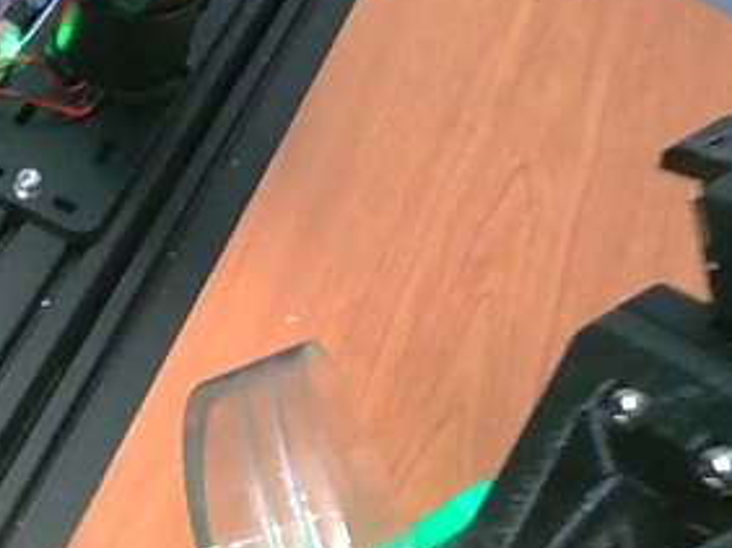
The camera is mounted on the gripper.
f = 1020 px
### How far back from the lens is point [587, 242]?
20.9 inches.

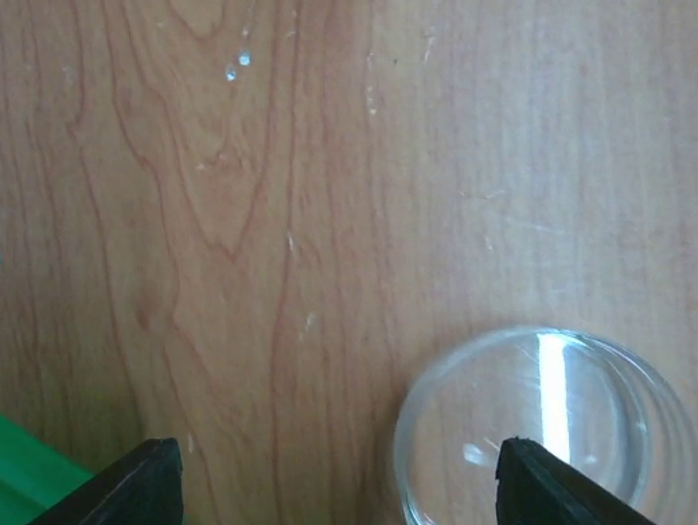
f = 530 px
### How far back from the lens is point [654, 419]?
5.0 inches.

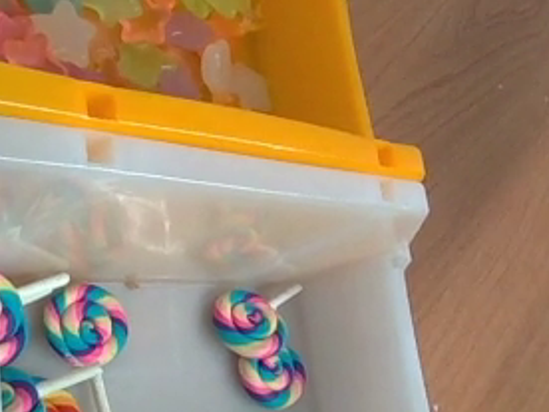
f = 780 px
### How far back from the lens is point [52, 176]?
6.2 inches.

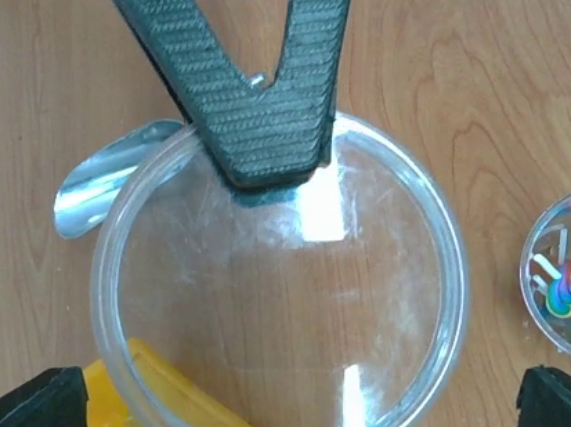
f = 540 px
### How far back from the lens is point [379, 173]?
3.7 inches.

